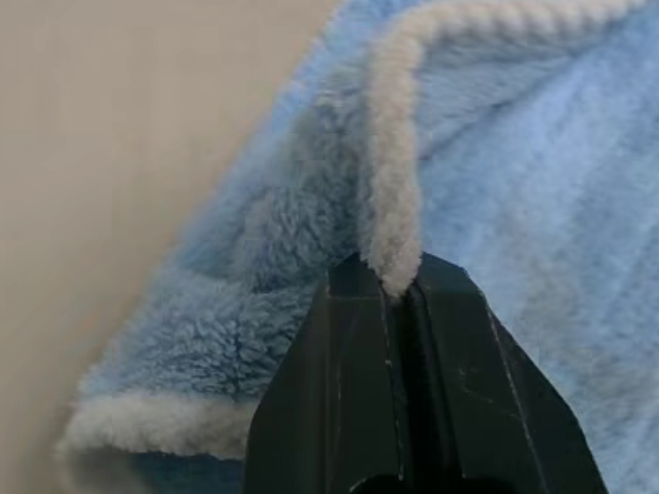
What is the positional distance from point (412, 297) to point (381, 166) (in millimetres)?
19

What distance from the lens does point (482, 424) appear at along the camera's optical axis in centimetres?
6.3

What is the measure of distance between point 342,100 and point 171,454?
0.057 meters

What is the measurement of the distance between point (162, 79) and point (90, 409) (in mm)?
90

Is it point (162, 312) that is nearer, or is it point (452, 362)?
point (452, 362)

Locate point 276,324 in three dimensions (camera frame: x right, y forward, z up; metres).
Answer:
(-0.008, 0.095, -0.011)

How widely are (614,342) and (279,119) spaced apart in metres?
0.072

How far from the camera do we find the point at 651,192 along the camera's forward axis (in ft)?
0.359

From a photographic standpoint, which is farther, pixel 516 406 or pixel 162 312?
pixel 162 312

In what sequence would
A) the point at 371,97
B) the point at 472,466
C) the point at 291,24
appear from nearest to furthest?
the point at 472,466 < the point at 371,97 < the point at 291,24

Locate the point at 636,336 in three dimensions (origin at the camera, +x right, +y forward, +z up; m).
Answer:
(0.047, 0.100, -0.014)

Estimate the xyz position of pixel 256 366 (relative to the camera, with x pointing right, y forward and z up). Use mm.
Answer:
(-10, 94, -17)

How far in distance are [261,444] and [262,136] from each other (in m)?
0.076

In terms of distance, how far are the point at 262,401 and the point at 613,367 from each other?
57 millimetres

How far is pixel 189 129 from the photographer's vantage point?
14.9cm

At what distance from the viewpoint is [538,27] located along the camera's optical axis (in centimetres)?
11.1

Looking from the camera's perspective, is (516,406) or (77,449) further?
(77,449)

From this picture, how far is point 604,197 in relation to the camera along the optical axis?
11.0 cm

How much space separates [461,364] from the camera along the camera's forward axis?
6.8cm

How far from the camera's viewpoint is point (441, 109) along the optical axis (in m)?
0.106

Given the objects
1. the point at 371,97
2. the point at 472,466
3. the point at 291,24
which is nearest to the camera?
the point at 472,466

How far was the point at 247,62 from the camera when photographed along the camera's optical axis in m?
0.153

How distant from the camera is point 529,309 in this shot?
0.103 meters
